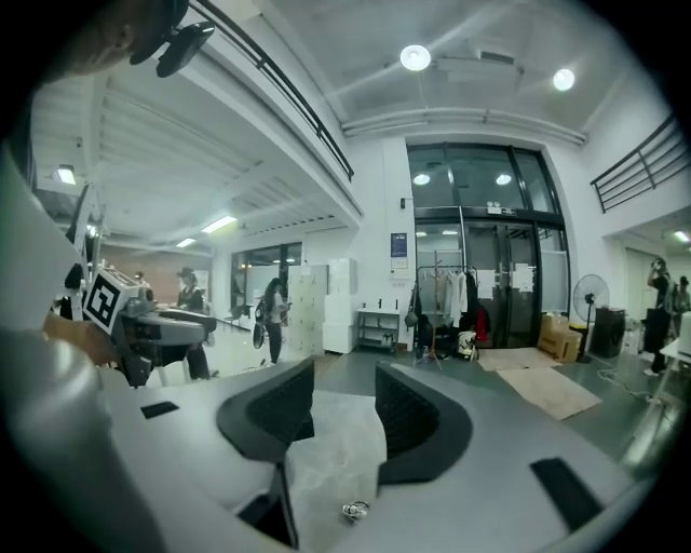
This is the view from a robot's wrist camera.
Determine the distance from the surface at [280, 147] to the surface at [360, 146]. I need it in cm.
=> 294.8 cm
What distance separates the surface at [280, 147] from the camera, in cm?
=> 114.5 cm
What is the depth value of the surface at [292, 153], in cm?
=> 128.3 cm
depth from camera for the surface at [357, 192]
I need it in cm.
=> 315.4 cm
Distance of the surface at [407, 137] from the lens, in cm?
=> 280.3 cm
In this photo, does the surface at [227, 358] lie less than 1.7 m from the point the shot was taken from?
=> no
